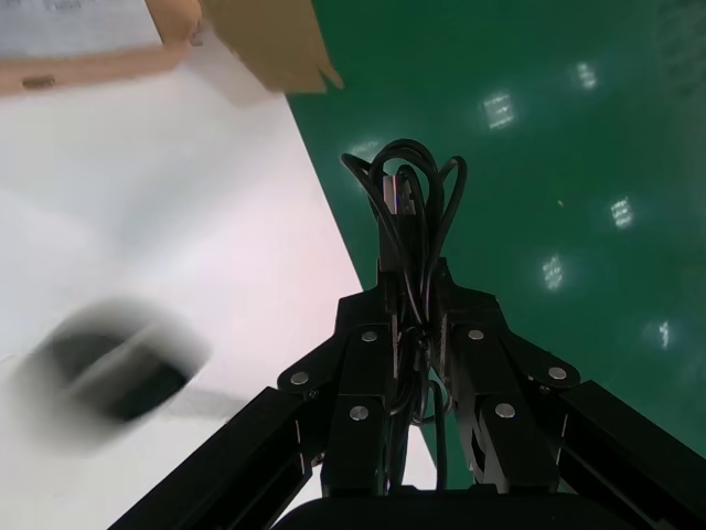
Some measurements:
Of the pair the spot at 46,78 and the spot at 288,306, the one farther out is the spot at 288,306.
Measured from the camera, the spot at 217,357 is 365 millimetres away.
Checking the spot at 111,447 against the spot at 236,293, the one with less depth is the spot at 111,447.
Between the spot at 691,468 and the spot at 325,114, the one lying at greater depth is the spot at 325,114.
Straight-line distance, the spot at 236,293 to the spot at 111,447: 131 millimetres.
